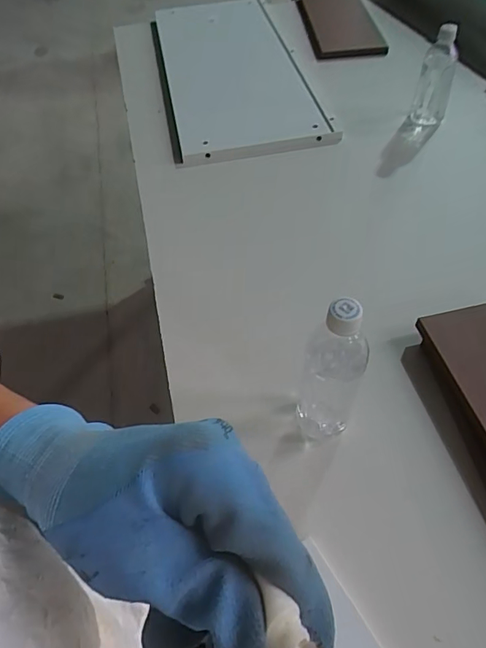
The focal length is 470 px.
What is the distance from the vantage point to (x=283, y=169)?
3.174 ft

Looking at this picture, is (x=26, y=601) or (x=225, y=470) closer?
(x=225, y=470)

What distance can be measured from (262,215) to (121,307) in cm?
93.2

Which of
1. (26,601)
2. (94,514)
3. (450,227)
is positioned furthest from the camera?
(450,227)

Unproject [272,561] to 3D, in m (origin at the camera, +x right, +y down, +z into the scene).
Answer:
(0.011, 0.088, 0.172)

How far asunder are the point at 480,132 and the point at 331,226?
439 millimetres

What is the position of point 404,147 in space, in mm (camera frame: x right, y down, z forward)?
(332, -363, 961)

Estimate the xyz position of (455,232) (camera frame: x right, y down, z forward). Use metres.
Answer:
(0.436, -0.188, 0.957)

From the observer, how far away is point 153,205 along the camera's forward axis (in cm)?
102.0

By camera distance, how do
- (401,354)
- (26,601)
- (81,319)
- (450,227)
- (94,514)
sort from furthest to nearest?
(81,319) > (450,227) > (401,354) > (26,601) > (94,514)

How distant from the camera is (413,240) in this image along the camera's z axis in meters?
0.977

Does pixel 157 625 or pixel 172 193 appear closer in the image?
pixel 157 625

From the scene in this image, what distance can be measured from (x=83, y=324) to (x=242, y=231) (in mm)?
1025

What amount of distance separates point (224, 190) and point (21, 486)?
2.831ft

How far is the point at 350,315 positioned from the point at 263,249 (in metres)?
0.647

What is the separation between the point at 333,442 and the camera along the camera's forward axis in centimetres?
57.3

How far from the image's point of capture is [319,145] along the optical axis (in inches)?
38.39

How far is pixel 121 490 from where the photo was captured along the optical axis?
177 millimetres

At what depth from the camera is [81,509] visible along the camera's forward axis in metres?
0.178

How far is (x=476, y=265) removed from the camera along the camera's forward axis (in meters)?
0.972

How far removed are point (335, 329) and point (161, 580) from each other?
29.0cm

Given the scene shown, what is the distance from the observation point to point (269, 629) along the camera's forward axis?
166mm
